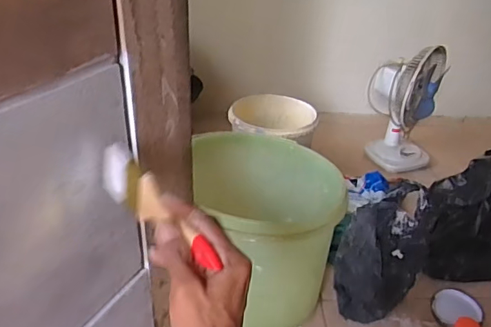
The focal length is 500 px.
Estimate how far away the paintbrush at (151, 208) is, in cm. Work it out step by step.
Opposite edges: (104, 149), (217, 271)
Physical span across the line of sight: about 14.7 cm
Span in the image = sqrt((217 - 104)^2 + (271 - 149)^2) = 166 px
Distance from the camera = focal length * physical span / span in the image = 500 * 14.7 / 166 = 44.3 cm
